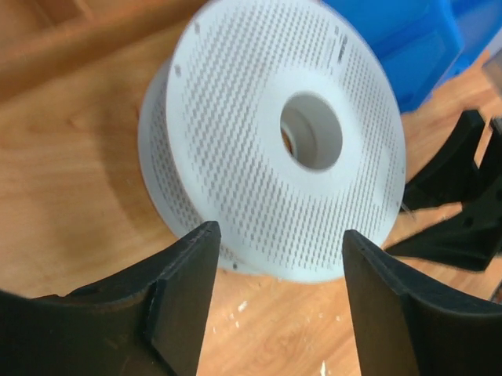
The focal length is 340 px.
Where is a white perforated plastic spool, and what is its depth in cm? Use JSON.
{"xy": [272, 70], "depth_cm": 21.5}
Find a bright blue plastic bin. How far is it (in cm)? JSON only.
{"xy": [427, 35], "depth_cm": 28.0}
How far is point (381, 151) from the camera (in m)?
0.267
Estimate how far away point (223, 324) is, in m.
0.246
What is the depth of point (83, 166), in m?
0.207
